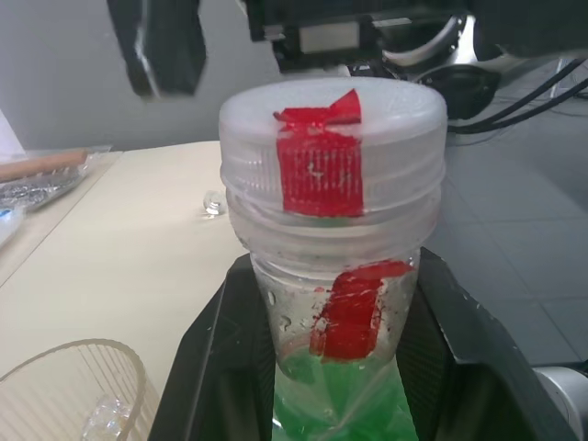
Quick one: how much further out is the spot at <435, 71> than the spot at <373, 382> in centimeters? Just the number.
18.7
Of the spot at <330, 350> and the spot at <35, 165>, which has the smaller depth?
spot at <330, 350>
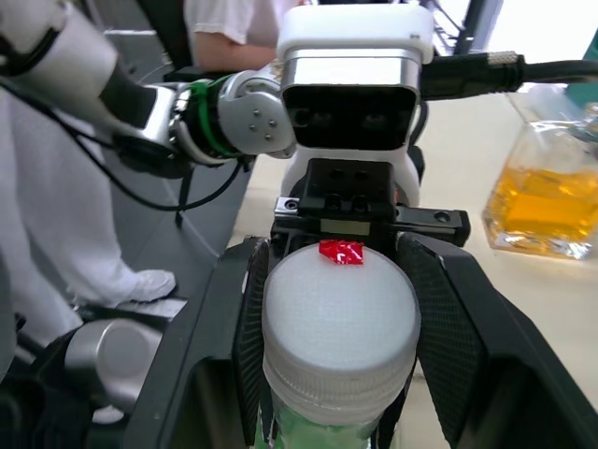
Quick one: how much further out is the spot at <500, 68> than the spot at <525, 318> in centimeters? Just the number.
5.1
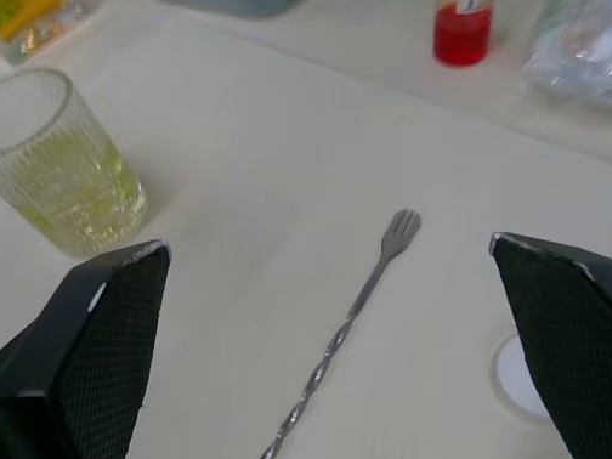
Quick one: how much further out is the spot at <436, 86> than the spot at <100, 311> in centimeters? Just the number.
24.9
